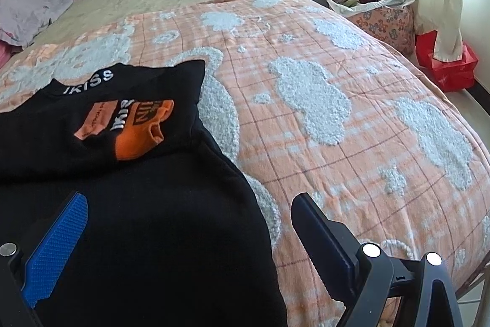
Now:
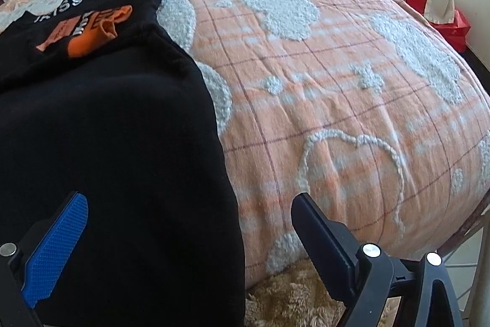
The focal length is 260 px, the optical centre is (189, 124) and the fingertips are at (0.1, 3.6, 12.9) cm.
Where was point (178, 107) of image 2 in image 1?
[239, 235]
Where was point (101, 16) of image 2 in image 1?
[142, 109]
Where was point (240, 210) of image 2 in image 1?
[287, 311]
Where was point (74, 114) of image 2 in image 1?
[137, 232]
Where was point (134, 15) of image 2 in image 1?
[177, 113]
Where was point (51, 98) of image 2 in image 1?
[107, 207]
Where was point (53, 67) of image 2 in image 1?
[99, 167]
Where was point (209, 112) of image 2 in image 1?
[265, 236]
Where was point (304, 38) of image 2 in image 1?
[340, 142]
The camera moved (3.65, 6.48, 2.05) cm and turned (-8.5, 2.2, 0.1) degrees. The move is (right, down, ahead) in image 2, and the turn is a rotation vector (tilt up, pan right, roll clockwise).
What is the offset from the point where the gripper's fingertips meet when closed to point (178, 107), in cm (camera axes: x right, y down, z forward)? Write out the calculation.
Match in image 1: (239, 235)
Lens distortion: too large to triangulate
Depth by eye ≈ 16.3 cm
Right of the camera = (x − centre x) × depth / focal length = (178 − 189) × 16.3 / 260 = -0.7 cm
Down from the camera = (y − centre y) × depth / focal length = (107 − 124) × 16.3 / 260 = -1.1 cm
Offset = (right, down, depth) − fingertips = (-0.7, -1.1, 16.3) − (0.1, 3.6, 12.9) = (-0.8, -4.7, 3.4) cm
Between the fingers? no
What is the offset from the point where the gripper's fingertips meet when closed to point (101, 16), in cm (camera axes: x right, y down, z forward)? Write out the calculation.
Match in image 1: (142, 109)
Lens distortion: too large to triangulate
Depth by eye ≈ 27.1 cm
Right of the camera ≈ -10.2 cm
Down from the camera ≈ -12.6 cm
Offset = (right, down, depth) − fingertips = (-10.2, -12.6, 27.1) − (0.1, 3.6, 12.9) = (-10.3, -16.2, 14.2) cm
Between the fingers? no
